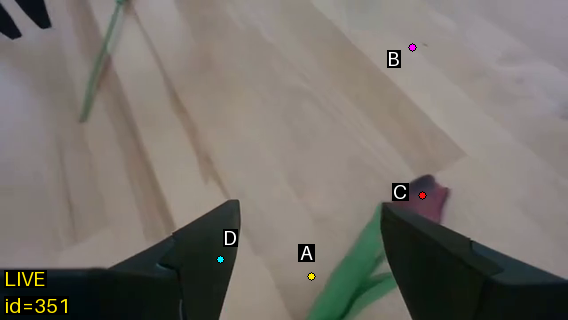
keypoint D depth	81 millimeters
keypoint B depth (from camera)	298 millimeters
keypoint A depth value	203 millimeters
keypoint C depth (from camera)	192 millimeters
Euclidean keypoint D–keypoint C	156 millimeters
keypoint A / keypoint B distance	249 millimeters
